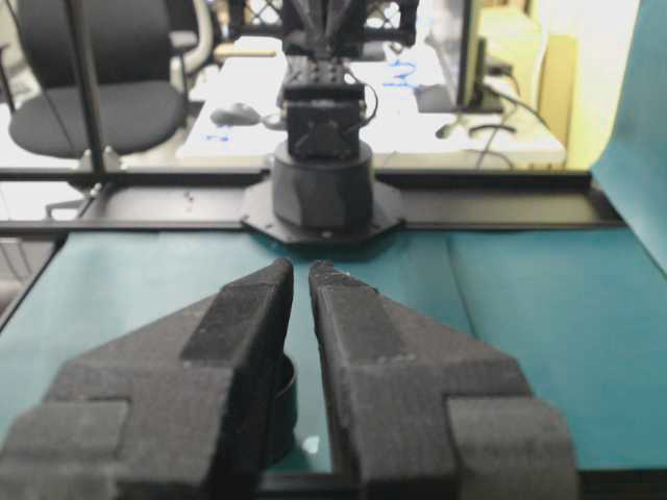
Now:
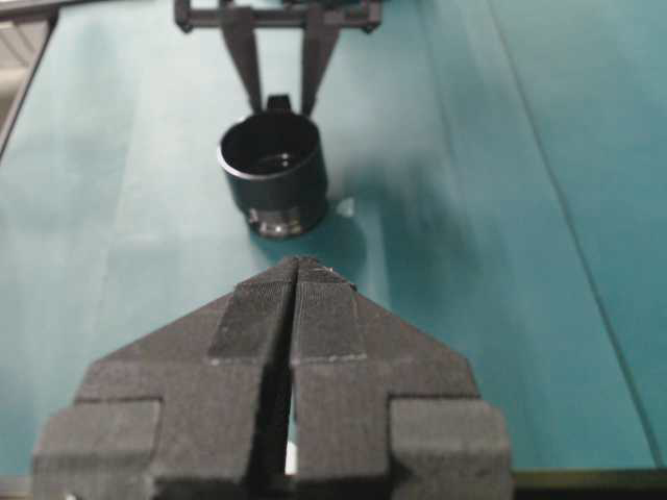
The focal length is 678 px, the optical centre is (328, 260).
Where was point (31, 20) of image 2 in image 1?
[39, 239]
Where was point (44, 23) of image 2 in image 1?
[50, 244]
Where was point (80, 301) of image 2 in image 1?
out of view
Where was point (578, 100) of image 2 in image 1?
[533, 364]
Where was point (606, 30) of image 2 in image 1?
[556, 307]
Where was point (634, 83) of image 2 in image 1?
[582, 355]
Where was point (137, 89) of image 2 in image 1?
[127, 309]
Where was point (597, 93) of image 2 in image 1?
[550, 360]
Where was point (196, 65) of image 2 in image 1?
[186, 295]
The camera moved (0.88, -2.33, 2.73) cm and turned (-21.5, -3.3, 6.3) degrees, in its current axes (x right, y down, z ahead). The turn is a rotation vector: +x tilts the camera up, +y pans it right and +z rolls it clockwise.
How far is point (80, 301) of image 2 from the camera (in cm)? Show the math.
Match in image 1: out of view, so can't triangulate
Depth ≈ 46.4 cm
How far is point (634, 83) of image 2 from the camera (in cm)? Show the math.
Match in image 1: (582, 355)
Lens distortion: small
Without the rotation = (582, 355) rotated by (21.5, 3.3, -6.3) degrees = (630, 64)
Shift in y = 64 - 83 = -19 px
Pixels from centre = 64 - 260 = -196 px
Depth = (focal length * move down - pixels from centre * move ahead) / shift = (678 * (-2.33) - (-196) * 2.73) / (-19) = (-1579.74 - (-535.08)) / (-19) = -1044.66 / (-19) = 55.0 cm
